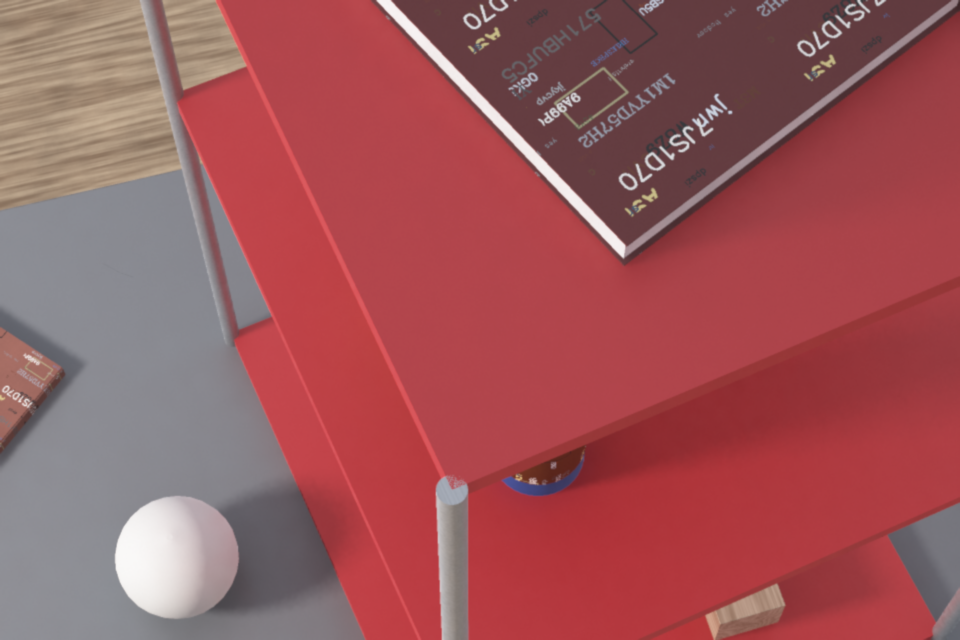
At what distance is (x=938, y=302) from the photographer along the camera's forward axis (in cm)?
105.0

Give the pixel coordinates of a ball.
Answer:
(177, 557)

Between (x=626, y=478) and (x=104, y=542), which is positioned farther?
(x=104, y=542)

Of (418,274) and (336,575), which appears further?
(336,575)

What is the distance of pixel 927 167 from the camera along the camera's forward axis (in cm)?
75.0

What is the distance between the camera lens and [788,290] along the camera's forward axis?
2.395 feet

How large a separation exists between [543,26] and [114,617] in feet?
2.142

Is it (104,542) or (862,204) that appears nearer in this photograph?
(862,204)

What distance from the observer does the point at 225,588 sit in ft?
4.142

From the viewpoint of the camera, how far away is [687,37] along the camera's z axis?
75.4 cm

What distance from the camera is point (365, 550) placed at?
1302 millimetres

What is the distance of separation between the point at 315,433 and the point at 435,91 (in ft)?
1.958

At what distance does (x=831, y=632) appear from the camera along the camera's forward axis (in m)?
1.282

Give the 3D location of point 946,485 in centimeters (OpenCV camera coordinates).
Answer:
(21.7, 7.7, 101.1)

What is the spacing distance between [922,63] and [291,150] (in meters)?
0.224

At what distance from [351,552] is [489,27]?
1.977 feet

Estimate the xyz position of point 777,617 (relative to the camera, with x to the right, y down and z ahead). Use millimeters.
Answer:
(174, 174, 1274)

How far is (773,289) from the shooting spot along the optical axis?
73.0cm
